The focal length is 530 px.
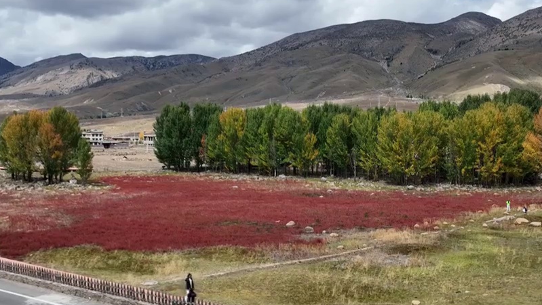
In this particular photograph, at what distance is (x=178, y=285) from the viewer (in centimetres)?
3219

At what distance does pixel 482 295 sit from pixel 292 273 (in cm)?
1189

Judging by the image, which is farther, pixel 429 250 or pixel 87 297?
pixel 429 250

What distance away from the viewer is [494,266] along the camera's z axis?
35.8 meters

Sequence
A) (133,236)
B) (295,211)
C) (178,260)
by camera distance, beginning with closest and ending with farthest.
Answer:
1. (178,260)
2. (133,236)
3. (295,211)

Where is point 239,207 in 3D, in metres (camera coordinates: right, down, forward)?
(-4.09, 7.08, 68.61)

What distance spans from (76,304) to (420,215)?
41.6m

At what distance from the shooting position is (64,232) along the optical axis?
51.1m

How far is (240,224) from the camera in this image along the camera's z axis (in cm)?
5615

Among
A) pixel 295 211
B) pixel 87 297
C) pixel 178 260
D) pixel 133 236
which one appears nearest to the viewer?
pixel 87 297

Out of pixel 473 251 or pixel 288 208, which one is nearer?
pixel 473 251

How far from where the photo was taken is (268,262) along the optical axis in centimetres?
3865

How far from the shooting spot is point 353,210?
211 ft

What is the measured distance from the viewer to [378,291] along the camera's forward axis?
30.4 m

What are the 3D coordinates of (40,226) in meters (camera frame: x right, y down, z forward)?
(-23.51, 7.50, 54.68)

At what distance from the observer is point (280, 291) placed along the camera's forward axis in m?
30.6

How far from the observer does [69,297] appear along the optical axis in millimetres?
29366

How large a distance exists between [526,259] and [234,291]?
70.9 feet

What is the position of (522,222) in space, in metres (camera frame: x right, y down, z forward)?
(25.16, 7.02, 51.98)

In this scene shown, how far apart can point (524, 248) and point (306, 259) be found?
1767cm

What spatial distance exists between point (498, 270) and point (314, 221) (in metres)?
24.1

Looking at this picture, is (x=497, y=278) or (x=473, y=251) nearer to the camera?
(x=497, y=278)

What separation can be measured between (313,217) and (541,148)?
3145 centimetres
